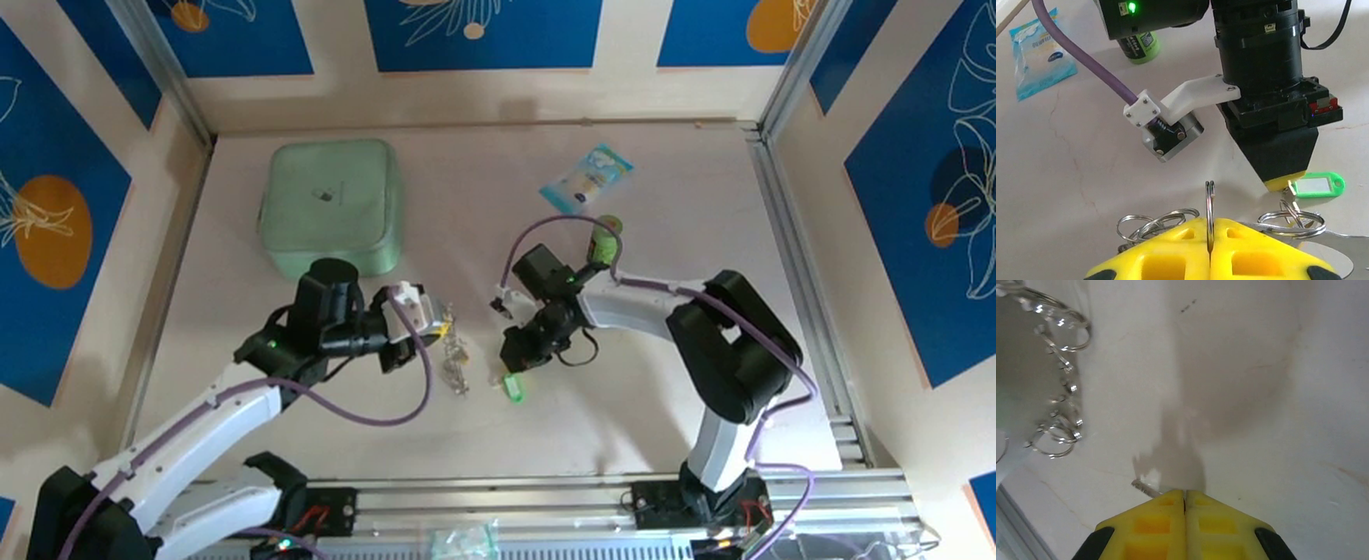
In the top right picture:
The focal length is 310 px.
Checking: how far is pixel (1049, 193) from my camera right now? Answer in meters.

0.347 meters

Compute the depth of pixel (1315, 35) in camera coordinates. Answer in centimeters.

35.8 centimeters

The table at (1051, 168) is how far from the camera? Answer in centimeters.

36.4 centimeters

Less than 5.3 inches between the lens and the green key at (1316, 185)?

Nope

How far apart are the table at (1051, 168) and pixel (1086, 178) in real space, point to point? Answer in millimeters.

52 millimeters

